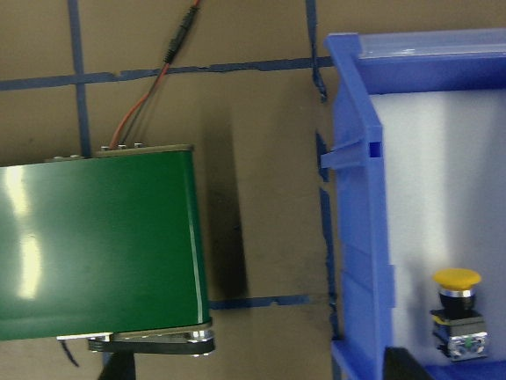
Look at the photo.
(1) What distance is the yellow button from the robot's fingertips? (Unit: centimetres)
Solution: 28.0 cm
